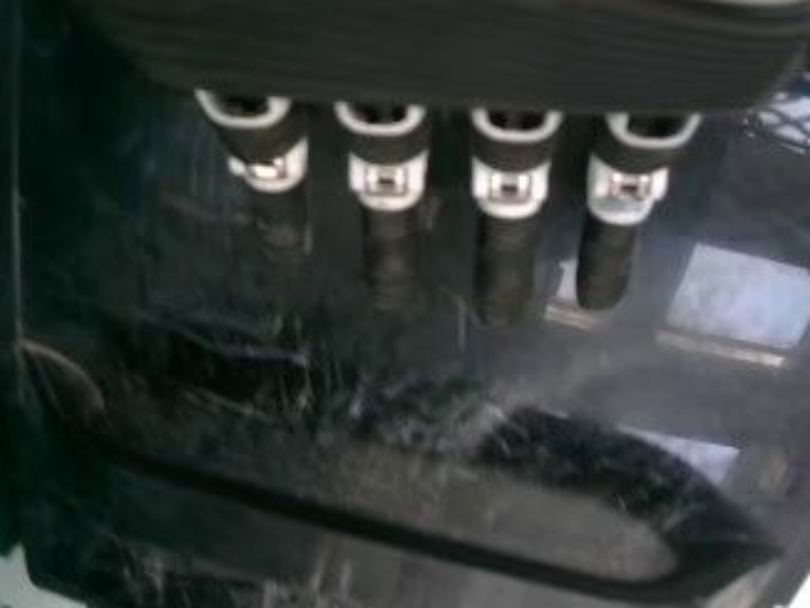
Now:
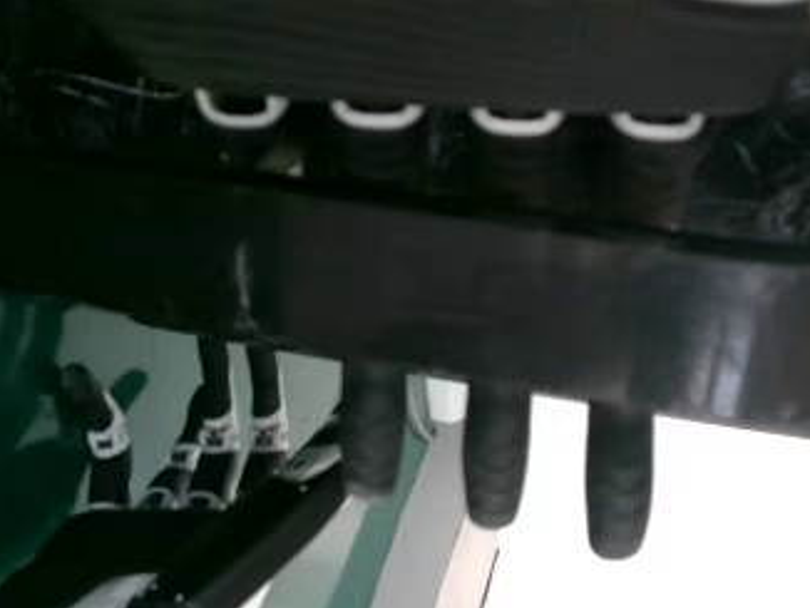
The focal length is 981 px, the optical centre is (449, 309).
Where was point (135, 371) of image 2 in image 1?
[6, 607]
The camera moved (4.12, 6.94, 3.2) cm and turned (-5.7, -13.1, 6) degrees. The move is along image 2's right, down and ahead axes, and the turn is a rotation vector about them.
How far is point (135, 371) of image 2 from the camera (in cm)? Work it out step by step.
Match in image 1: (6, 607)
Lens distortion: too large to triangulate
Estimated depth ≈ 34.6 cm
